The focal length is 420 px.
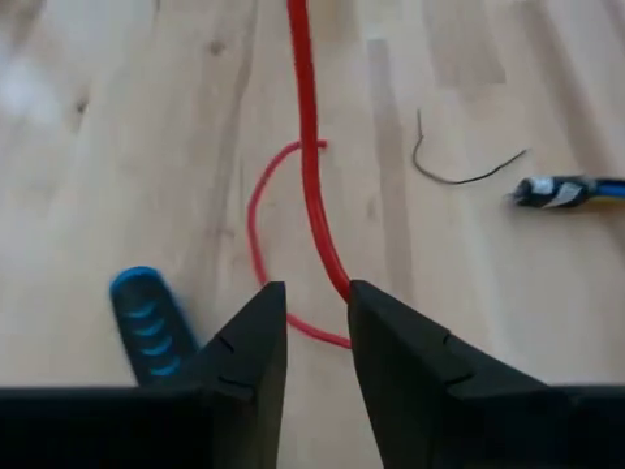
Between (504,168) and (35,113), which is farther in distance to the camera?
(35,113)

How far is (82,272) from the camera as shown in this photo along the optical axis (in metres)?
0.244

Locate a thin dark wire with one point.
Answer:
(455,181)

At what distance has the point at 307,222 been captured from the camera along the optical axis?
0.250m

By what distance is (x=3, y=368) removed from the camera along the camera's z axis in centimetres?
21.9

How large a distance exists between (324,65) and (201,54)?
0.103 m

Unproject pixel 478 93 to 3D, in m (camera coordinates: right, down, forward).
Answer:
(0.108, -0.093, 0.286)

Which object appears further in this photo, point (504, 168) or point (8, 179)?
point (8, 179)

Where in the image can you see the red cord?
[331, 266]

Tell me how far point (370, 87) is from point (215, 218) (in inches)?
5.58

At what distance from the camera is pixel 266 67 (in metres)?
0.316

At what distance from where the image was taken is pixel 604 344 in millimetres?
207

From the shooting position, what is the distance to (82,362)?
0.715 ft

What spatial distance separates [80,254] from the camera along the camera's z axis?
0.250 m

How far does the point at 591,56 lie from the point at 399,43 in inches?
4.90

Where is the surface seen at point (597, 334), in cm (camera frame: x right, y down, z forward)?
(13.3, 4.7, 21.0)

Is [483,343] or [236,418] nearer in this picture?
[236,418]

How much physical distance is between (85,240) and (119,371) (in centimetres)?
9.1

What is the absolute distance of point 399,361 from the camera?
0.074 metres
